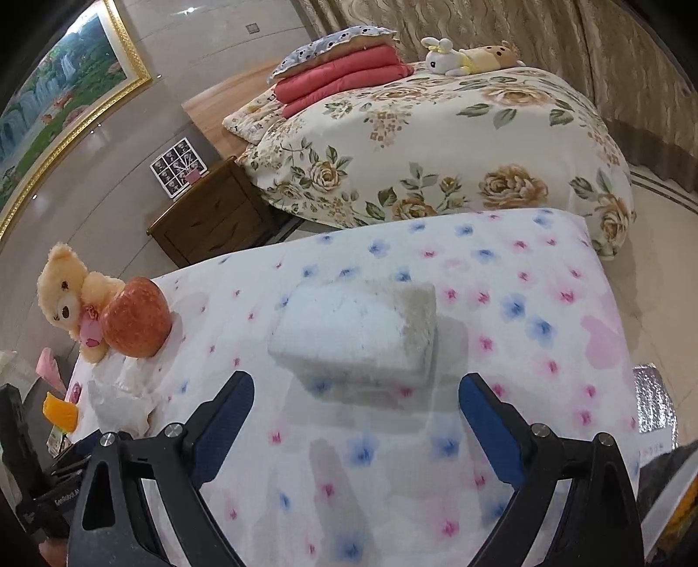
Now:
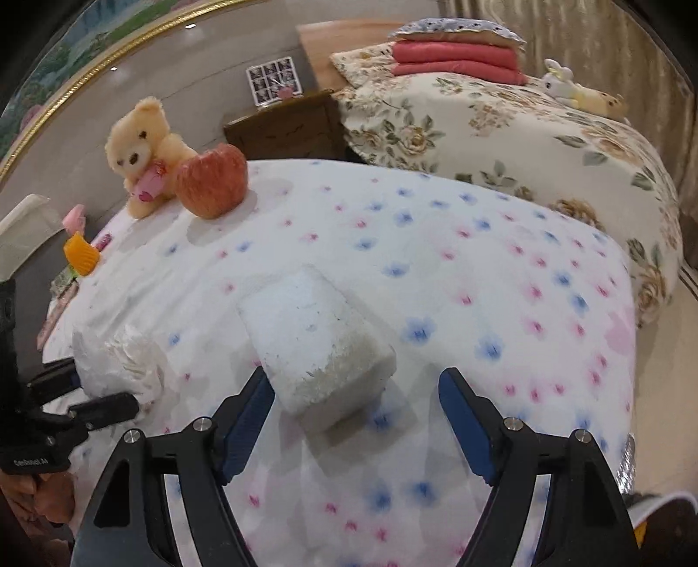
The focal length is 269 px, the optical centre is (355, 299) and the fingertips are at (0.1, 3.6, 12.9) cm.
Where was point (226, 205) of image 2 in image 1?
[156, 341]
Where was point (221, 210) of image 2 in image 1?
[155, 346]
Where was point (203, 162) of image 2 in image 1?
[116, 309]
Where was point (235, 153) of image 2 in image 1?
[142, 288]
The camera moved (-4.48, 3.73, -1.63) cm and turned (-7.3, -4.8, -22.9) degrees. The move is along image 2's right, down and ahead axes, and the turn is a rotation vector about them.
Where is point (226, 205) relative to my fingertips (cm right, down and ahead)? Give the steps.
In image 1: (156, 341)
Lens distortion: too large to triangulate
Depth by eye: about 26.0 cm
Right of the camera: about -14.2 cm
Down from the camera: about -10.4 cm
From the fingertips = (right, down, depth) - fingertips = (-14.2, -10.4, 26.0) - (0.1, 3.6, 12.9) = (-14.3, -14.0, 13.1) cm
Between the fingers? no
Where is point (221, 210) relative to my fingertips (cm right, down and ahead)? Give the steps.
In image 1: (155, 346)
Lens distortion: too large to triangulate
Depth by eye: about 26.1 cm
Right of the camera: about -14.8 cm
Down from the camera: about -9.9 cm
From the fingertips = (right, down, depth) - fingertips = (-14.8, -9.9, 26.1) - (0.1, 3.6, 12.9) = (-14.9, -13.5, 13.2) cm
Between the fingers? no
